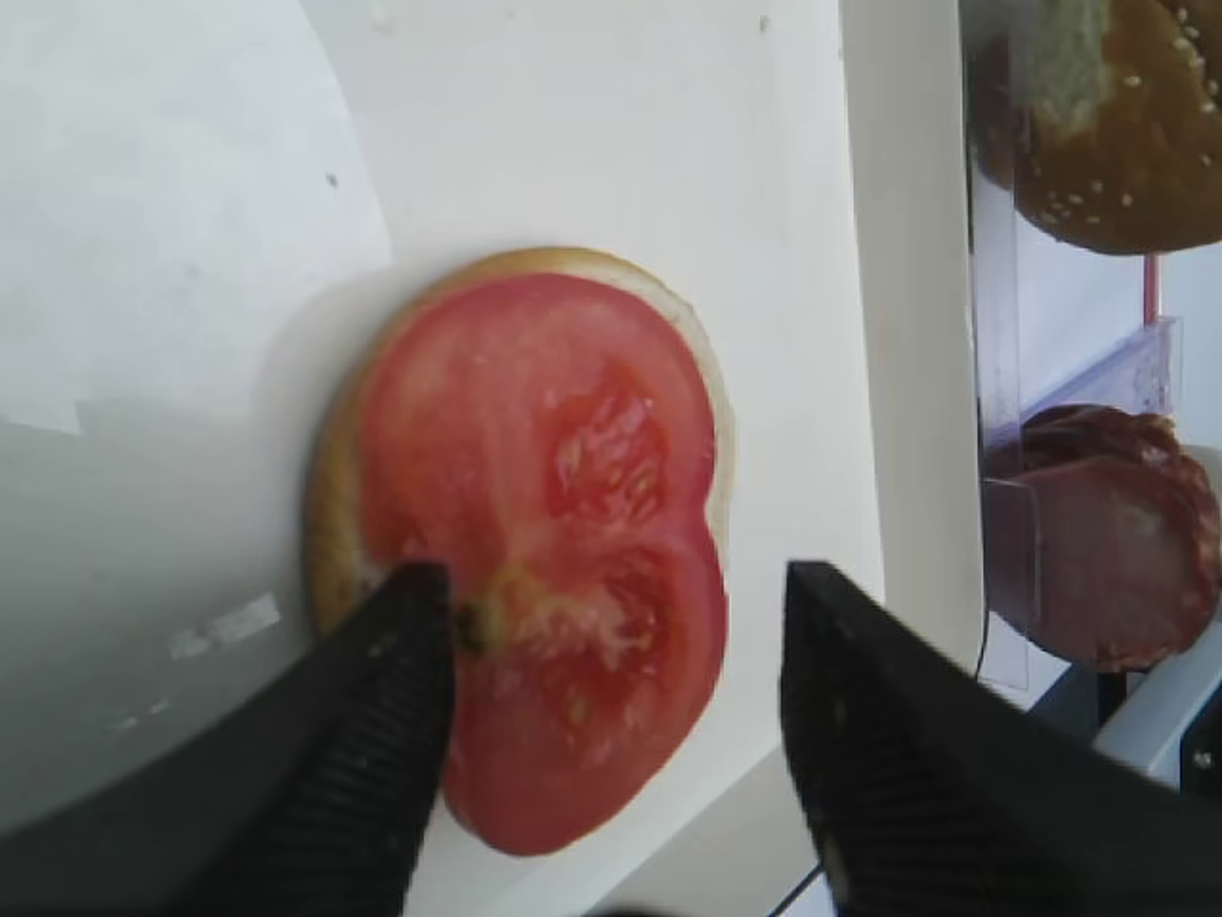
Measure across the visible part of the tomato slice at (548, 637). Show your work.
Physical span ≈ 8.9 cm
Edges: (524, 275), (563, 845)
Span in pixels = √((563 - 524)² + (845 - 275)²) = 571 px
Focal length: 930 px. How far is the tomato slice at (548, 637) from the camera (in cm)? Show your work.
Depth = focal length · physical span / span in pixels = 930 · 8.9 / 571 = 14.5 cm
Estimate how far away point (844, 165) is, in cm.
22.0
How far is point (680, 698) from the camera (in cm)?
15.8
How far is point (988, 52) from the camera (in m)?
0.22
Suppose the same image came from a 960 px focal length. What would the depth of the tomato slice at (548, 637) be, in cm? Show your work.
Depth = focal length · physical span / span in pixels = 960 · 8.9 / 571 = 15.0 cm
